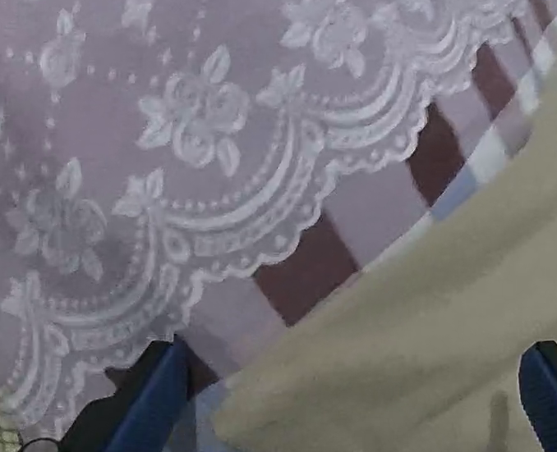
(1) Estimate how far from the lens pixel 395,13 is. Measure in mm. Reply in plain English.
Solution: The camera sees pixel 395,13 at a depth of 137 millimeters.
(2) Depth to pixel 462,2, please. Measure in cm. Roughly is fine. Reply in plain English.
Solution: From the lens, pixel 462,2 is about 16 centimeters away.
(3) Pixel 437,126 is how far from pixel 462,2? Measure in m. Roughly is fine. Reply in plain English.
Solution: Straight-line distance, pixel 462,2 to pixel 437,126: 0.06 meters.
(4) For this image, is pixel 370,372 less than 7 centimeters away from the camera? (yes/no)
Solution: No.
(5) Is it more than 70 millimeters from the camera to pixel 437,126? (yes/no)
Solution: Yes.
